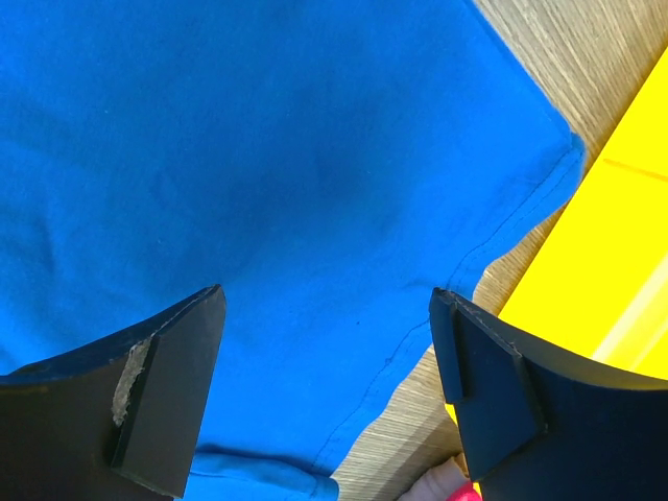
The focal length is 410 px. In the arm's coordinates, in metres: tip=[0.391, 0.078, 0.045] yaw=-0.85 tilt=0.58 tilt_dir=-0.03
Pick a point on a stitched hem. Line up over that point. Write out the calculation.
Stitched hem: at (491, 240)
Going straight down, the gripper lands at: (302, 266)
Gap right in the picture: about 0.099 m
Gap up in the picture: about -0.003 m
Picture right, in the arm's axes = (cos(yaw), sin(yaw)) = (cos(-0.85), sin(-0.85)) = (0.660, -0.751)
Picture up, in the arm's axes = (-sin(yaw), cos(yaw)) = (0.751, 0.660)
Move = gap right * picture right + gap up * picture up = 0.099 * (0.660, -0.751) + (-0.003) * (0.751, 0.660) = (0.063, -0.076) m
New position = tip + move = (0.391, 0.078) + (0.063, -0.076) = (0.454, 0.002) m
Distance to move = sqrt(0.063^2 + (-0.076)^2) = 0.099 m
Lined up to begin with (within 0.02 m)? 0.099 >= 0.02, so no
